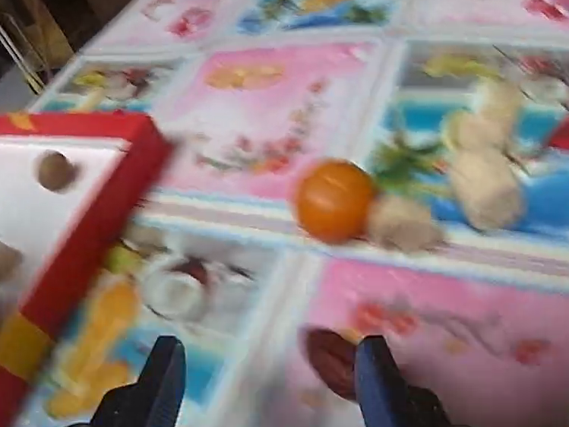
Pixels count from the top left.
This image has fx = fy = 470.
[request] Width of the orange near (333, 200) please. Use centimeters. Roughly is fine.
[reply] 3 centimeters
